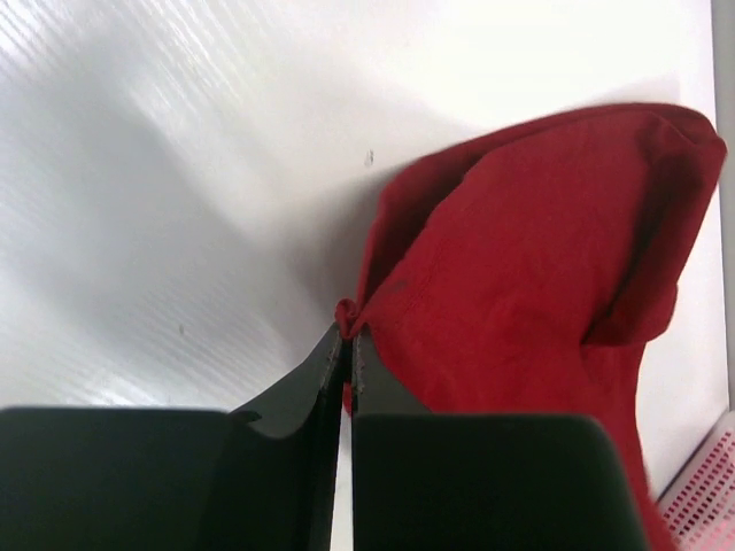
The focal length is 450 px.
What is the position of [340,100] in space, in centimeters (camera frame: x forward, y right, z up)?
(19.7, -1.2, 7.8)

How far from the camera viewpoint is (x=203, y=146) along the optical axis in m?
0.174

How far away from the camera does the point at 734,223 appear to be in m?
0.459

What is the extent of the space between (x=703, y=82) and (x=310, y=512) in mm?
432

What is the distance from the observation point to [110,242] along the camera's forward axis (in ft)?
0.551

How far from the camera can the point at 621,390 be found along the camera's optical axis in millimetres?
399

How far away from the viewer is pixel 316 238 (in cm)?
21.3

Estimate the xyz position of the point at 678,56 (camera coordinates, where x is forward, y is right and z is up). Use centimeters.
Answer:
(31.7, 22.0, 15.8)

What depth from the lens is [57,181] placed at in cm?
15.3

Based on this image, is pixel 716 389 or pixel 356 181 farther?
pixel 716 389

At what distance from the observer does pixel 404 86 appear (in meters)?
0.211

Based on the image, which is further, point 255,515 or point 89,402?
point 89,402

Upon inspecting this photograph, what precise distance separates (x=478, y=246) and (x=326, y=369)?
172 millimetres

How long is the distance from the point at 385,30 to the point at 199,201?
0.359 feet

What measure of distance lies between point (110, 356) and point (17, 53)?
0.110m

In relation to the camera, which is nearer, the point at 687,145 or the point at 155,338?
the point at 155,338

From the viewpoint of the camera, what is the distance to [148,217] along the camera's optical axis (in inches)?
6.76

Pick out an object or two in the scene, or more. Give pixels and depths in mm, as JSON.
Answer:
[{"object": "basket", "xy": [703, 494], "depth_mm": 625}]
